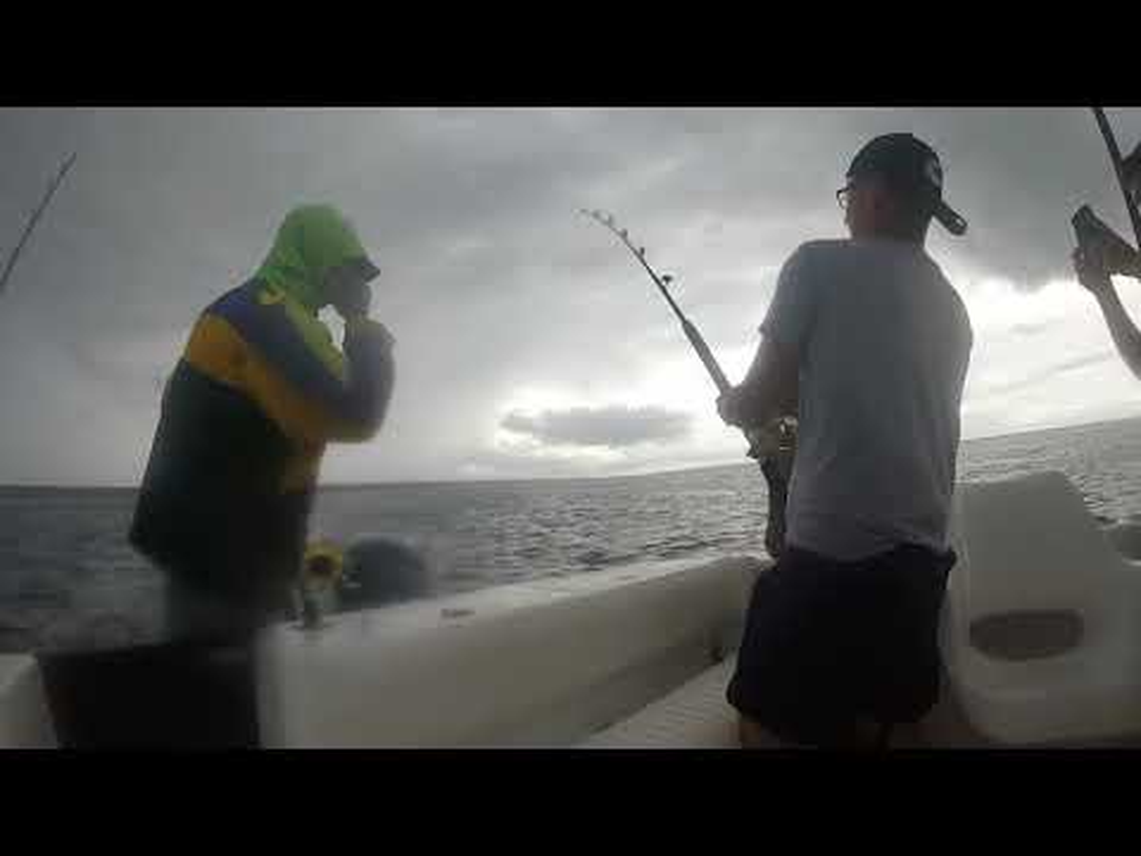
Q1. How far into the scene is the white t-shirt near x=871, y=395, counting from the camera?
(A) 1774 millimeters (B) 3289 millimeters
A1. (A) 1774 millimeters

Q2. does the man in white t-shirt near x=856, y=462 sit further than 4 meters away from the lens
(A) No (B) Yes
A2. (A) No

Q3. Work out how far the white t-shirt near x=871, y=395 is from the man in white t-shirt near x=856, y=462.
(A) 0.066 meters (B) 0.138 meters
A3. (B) 0.138 meters

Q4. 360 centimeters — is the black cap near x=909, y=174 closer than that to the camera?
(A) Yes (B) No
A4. (A) Yes

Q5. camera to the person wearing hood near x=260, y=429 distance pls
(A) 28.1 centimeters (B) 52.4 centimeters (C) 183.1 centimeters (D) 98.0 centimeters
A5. (C) 183.1 centimeters

